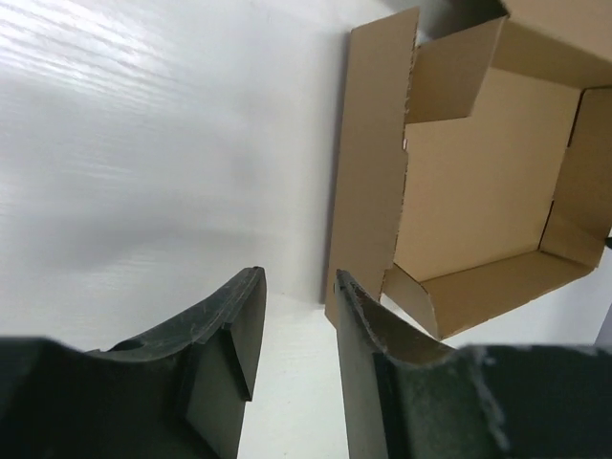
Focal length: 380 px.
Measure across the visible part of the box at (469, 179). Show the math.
Actual size ≈ 19.6 cm
Edge pixels: (469, 29), (469, 327)
Size in the image = 327 − 29 = 298 px
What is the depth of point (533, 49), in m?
0.24
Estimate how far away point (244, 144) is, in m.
0.20
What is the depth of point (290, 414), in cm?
28.2
